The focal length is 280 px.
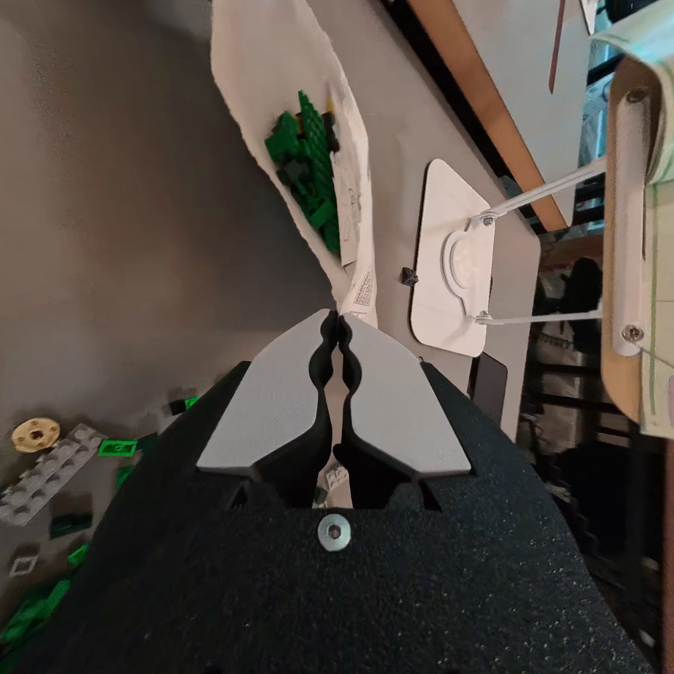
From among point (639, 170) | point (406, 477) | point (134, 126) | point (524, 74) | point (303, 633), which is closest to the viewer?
point (303, 633)

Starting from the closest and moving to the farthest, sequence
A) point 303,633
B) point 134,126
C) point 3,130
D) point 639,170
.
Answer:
point 303,633 < point 3,130 < point 134,126 < point 639,170

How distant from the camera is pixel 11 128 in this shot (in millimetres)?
135

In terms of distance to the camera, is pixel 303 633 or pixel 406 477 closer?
pixel 303 633

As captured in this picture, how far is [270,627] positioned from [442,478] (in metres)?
0.041

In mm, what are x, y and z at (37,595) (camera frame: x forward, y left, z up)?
(138, 146, -126)

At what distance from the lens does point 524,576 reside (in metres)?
0.045

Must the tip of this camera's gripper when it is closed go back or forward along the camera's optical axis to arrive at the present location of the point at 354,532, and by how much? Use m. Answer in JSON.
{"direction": "back", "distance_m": 0.094}

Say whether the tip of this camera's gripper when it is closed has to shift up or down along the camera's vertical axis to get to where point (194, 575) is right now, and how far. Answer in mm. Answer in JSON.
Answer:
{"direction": "down", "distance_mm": 47}

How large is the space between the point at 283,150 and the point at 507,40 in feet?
1.398

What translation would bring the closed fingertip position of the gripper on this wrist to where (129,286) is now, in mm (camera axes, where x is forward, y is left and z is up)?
(21, 120, 20)

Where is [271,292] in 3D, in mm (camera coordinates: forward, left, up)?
(216, 50, 34)

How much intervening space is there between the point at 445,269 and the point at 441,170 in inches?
4.73

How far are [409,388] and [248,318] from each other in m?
0.151

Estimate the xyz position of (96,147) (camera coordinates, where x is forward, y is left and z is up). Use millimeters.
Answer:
(154, 131, 103)

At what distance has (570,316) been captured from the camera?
27.9cm

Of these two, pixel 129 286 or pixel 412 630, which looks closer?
pixel 412 630

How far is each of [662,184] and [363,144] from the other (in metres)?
0.249

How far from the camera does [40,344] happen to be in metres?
0.142

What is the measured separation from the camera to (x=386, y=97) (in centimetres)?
29.1

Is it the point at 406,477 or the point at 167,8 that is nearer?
the point at 406,477

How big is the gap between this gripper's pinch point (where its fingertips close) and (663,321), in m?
0.255

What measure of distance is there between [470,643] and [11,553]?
21.0 cm

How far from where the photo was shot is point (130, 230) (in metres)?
0.164

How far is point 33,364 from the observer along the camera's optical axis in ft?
0.461

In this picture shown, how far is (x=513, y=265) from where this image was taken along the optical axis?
475 mm

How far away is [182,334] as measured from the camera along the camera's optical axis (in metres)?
0.180
